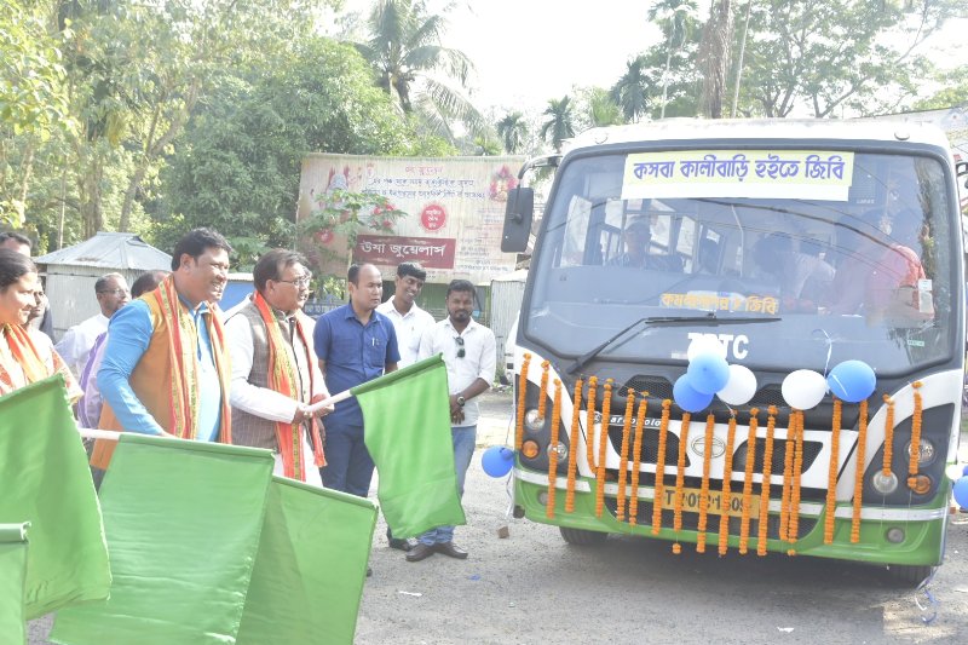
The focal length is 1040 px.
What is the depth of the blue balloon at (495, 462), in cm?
593.8
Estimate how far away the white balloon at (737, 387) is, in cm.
512.9
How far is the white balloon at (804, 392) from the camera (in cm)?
502.0
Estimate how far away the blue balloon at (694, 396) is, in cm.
514.8
